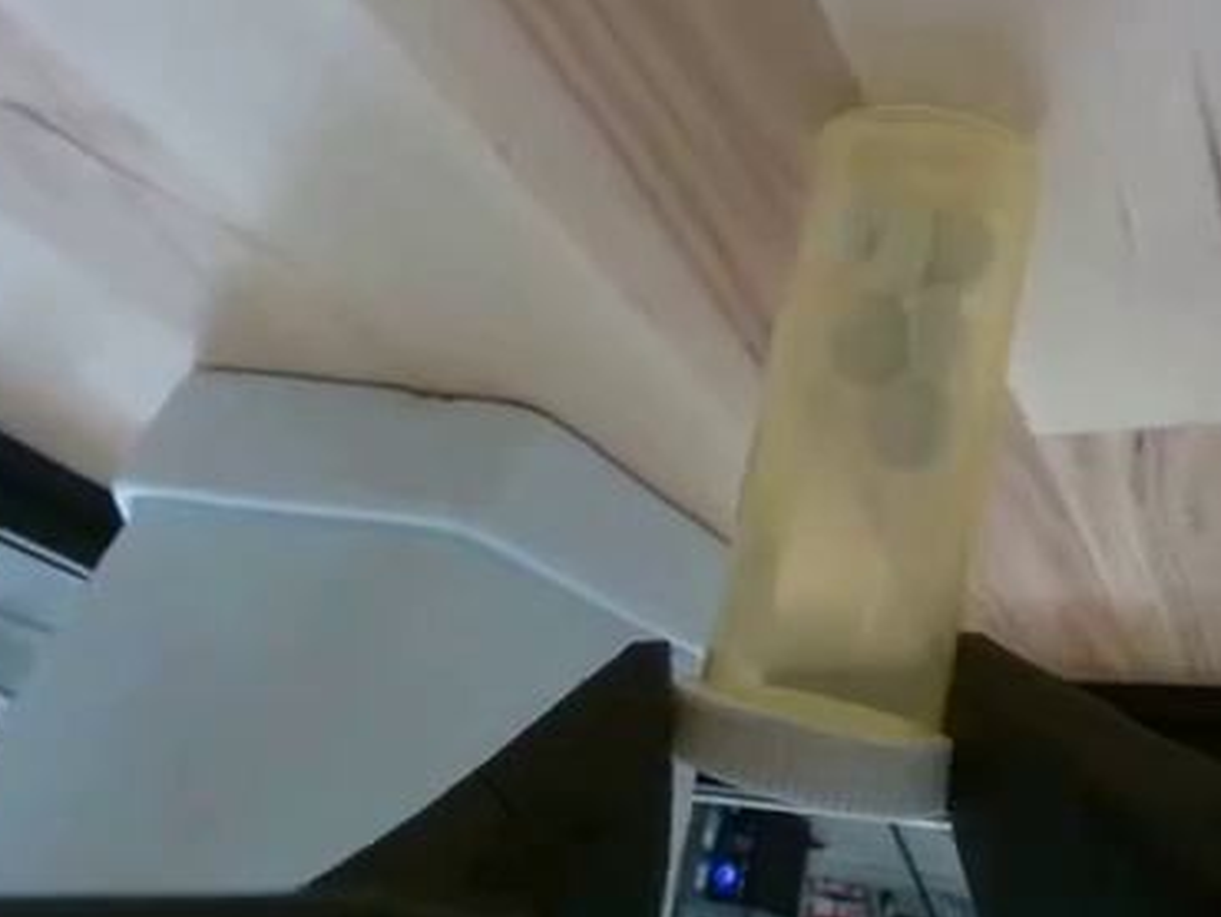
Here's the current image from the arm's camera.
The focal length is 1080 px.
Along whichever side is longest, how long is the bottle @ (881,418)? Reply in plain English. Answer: Tip to tip, the bottle @ (881,418) measures about 0.068 m.
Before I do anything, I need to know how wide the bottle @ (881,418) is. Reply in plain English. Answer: Edge to edge, the bottle @ (881,418) spans 0.023 m.
